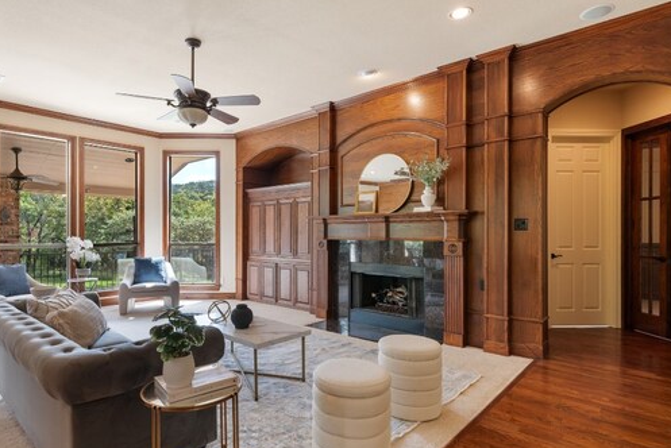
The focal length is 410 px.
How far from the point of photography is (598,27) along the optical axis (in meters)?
3.86

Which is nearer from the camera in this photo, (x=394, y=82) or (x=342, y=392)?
(x=342, y=392)

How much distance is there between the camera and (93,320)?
2.79m

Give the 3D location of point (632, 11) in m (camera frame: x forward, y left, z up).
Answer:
(3.64, -2.41, 1.74)

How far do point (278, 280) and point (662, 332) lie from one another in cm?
494

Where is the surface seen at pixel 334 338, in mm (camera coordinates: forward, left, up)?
(4760, 29, -1337)

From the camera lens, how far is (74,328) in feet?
8.30

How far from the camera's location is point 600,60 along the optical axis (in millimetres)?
3907

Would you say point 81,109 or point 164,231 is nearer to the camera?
point 81,109

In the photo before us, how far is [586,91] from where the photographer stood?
412 centimetres

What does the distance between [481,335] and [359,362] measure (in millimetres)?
2500

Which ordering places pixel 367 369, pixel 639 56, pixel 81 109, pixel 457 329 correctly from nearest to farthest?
pixel 367 369, pixel 639 56, pixel 457 329, pixel 81 109

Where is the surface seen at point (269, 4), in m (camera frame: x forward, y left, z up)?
(3.20, 0.53, 1.71)

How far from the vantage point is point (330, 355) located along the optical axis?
4043 millimetres

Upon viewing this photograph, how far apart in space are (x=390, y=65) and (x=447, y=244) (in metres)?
2.04

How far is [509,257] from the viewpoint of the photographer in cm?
427

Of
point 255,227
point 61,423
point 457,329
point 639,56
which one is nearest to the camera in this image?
point 61,423

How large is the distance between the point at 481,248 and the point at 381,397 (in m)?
2.73

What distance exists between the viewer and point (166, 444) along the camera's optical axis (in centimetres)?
196

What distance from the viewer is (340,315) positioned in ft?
18.6

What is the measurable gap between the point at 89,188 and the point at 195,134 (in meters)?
1.99

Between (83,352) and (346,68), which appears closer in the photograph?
(83,352)

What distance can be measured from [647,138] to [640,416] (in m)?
3.72
